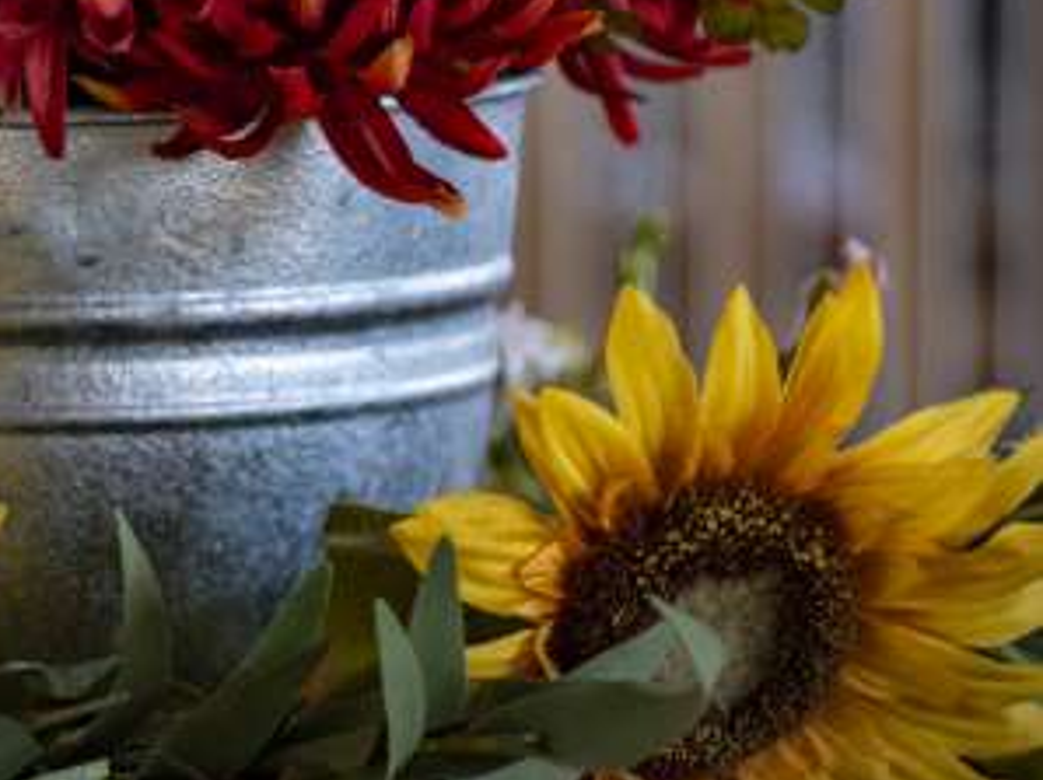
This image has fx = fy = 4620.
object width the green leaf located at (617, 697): 0.020 m.
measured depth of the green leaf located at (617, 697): 0.815 m.
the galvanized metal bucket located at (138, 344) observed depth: 0.902 m.
